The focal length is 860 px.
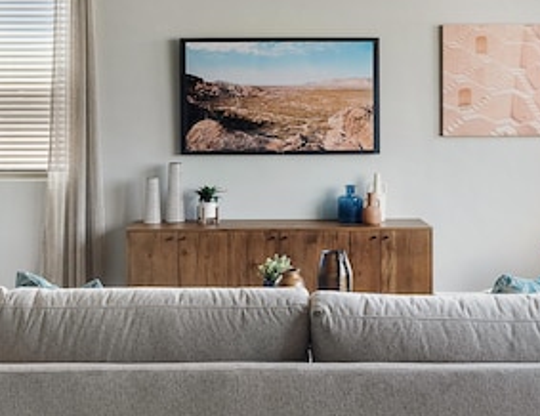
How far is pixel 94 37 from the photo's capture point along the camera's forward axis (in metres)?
5.79

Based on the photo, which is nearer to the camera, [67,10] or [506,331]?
[506,331]

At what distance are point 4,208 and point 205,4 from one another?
200 cm

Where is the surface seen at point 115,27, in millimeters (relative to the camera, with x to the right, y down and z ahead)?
(-1077, -1257, 5935)

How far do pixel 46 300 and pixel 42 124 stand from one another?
3.84 m

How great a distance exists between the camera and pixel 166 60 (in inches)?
235

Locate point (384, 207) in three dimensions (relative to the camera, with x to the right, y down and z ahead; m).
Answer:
(0.80, -0.01, 6.01)

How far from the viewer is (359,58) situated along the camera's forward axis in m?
5.94

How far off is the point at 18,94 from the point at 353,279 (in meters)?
2.65

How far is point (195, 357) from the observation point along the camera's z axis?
2.31 m

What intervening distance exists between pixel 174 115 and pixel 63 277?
1347 millimetres

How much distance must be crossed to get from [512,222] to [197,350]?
4252 mm

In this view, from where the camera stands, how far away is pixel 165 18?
5936mm

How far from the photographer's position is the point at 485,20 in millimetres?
5960

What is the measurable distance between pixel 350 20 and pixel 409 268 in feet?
5.80

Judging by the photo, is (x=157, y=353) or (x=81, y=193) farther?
(x=81, y=193)

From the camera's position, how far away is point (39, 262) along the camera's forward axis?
19.7ft

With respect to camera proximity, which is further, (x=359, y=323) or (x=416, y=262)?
(x=416, y=262)

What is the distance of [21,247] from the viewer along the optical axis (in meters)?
6.01

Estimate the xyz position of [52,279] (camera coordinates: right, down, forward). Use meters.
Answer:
(-1.49, 0.49, 5.88)

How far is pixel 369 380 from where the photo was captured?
223cm
